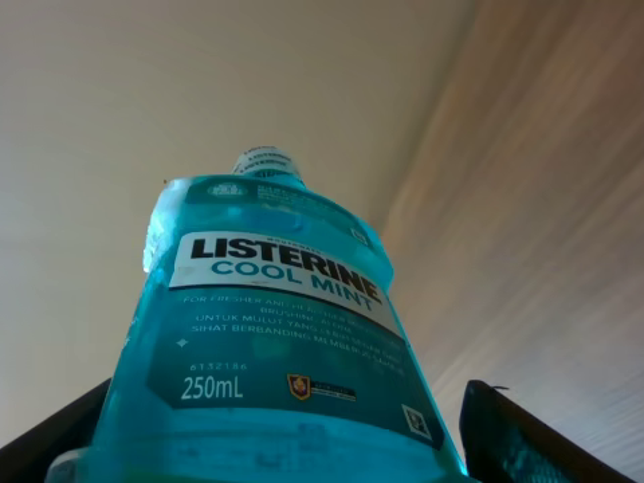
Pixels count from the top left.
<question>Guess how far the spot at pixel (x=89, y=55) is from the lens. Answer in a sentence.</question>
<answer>The camera is separated from the spot at pixel (x=89, y=55) by 40.7 cm.</answer>
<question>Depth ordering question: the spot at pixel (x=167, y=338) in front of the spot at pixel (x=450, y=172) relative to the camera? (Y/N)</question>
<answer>Y</answer>
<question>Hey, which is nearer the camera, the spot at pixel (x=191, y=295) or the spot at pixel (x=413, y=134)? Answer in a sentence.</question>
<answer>Of the spot at pixel (x=191, y=295) and the spot at pixel (x=413, y=134), the shallower in depth is the spot at pixel (x=191, y=295).</answer>
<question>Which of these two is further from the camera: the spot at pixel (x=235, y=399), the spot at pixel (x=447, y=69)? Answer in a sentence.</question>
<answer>Between the spot at pixel (x=235, y=399) and the spot at pixel (x=447, y=69), the one lying at greater depth is the spot at pixel (x=447, y=69).</answer>
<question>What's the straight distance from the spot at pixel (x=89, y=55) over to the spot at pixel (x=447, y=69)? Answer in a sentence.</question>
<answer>Going straight from the spot at pixel (x=89, y=55) to the spot at pixel (x=447, y=69) covers 36.6 cm.</answer>
